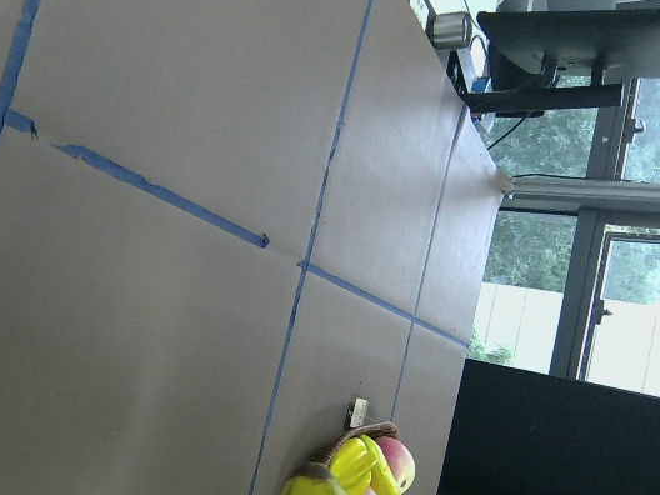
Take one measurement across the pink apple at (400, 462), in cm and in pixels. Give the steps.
Physical span ~ 7.5 cm
Opposite edges: (388, 436), (411, 483)
Span in pixels = sqrt((411 - 388)**2 + (483 - 436)**2) = 52 px
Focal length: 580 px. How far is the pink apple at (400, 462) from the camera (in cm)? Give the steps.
Depth = focal length * physical span / span in pixels = 580 * 7.5 / 52 = 83.7 cm
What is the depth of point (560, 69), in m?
1.157
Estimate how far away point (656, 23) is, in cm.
87.4
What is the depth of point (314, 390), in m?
0.741
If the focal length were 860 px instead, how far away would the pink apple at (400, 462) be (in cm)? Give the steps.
Depth = focal length * physical span / span in pixels = 860 * 7.5 / 52 = 124.0 cm
